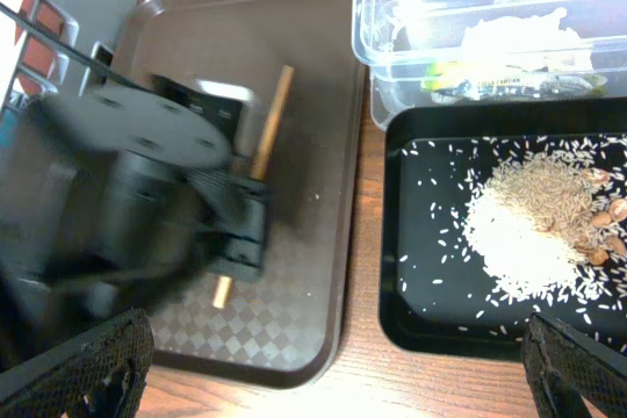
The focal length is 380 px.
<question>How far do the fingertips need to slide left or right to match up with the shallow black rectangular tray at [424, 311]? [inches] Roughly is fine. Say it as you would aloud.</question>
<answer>right three inches</answer>
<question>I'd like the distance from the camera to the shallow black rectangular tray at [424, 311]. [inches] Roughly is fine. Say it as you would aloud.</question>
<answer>twelve inches</answer>
